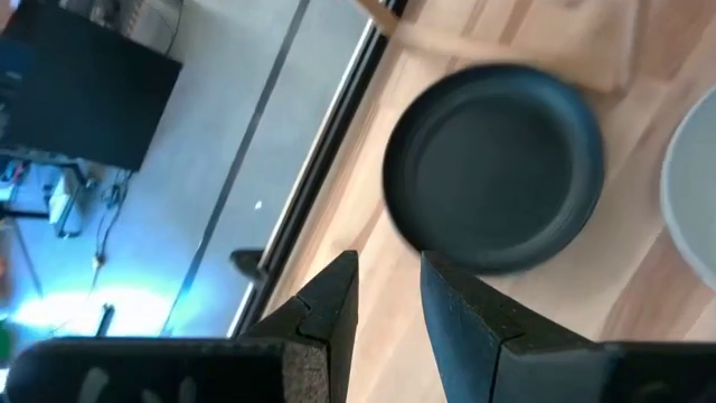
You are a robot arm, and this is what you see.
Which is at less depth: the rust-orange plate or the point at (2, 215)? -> There isn't a rust-orange plate in this view.
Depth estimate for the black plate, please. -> 0.34 m from the camera.
